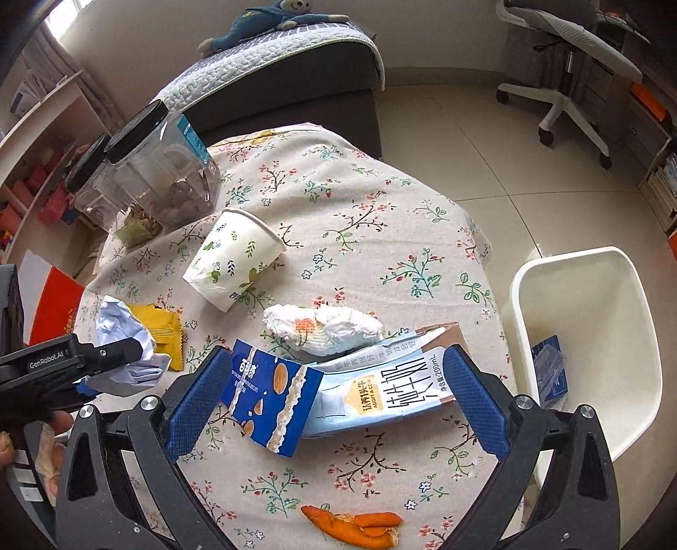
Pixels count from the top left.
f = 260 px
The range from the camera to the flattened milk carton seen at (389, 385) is 6 in.
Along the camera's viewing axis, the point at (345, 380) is 6 in out.
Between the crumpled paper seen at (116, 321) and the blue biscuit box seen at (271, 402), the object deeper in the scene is the crumpled paper.
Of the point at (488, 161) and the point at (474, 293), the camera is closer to the point at (474, 293).
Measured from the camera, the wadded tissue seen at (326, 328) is 7 in away.
